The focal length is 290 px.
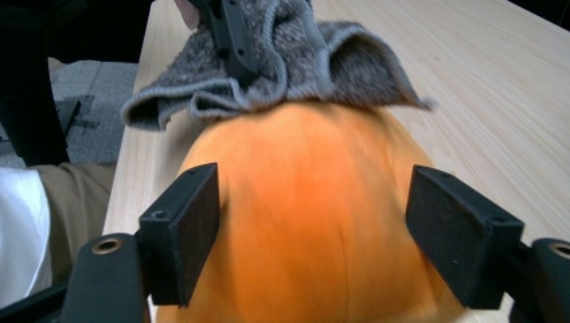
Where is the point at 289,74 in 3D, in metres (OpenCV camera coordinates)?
(0.002, -0.040, 0.136)

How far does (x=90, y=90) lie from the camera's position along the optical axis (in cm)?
136.3

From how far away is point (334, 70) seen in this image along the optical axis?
0.147m

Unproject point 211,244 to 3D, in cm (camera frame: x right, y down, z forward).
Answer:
(-2.2, 2.5, 8.8)

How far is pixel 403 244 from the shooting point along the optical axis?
0.092m

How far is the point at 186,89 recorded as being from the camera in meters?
0.168

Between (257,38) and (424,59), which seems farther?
(424,59)

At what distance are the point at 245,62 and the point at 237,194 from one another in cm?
6.9

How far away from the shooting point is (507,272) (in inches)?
2.53

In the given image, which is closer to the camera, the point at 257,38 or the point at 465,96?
the point at 257,38

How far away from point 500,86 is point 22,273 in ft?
1.567

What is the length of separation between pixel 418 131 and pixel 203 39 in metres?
0.193

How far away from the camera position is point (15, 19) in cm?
27.8

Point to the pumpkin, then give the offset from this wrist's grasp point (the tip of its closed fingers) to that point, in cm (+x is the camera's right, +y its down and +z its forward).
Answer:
(303, 202), offset (-0.3, 0.6, -1.9)

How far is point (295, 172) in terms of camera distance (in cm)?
9.8

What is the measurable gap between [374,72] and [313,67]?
0.039 m

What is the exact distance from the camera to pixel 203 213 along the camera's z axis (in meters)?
0.081

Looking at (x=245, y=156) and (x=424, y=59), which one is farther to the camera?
(x=424, y=59)
